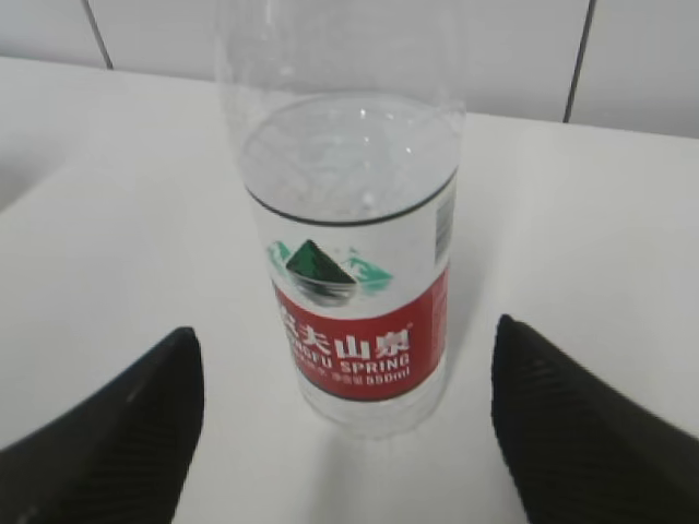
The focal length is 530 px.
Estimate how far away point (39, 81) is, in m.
0.51
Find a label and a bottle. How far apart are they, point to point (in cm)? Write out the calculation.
Label: at (360, 286), depth: about 15.5 cm
Bottle: at (375, 266), depth: about 15.2 cm
Gap in the image plane: about 0.7 cm
Depth gap = 15.5 - 15.2 = 0.3 cm
Straight-line distance = sqrt(gap in the image plane^2 + depth gap^2) = sqrt(0.7^2 + 0.3^2) = 0.8 cm
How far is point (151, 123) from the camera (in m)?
0.43
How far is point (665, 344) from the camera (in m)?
0.25
